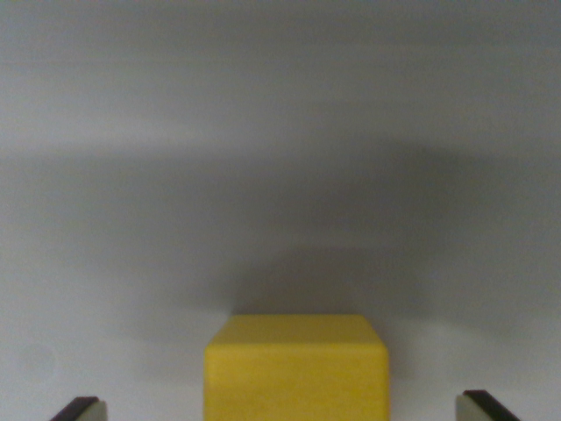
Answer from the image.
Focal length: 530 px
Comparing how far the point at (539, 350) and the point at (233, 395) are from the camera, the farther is the point at (539, 350).
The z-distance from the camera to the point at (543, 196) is 16.4 centimeters.
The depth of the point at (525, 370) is 16.6 centimeters.
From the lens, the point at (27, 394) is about 17.1 centimeters away.
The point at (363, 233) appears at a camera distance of 16.7 centimeters.
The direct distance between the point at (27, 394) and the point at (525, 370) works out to 15.5 centimeters.
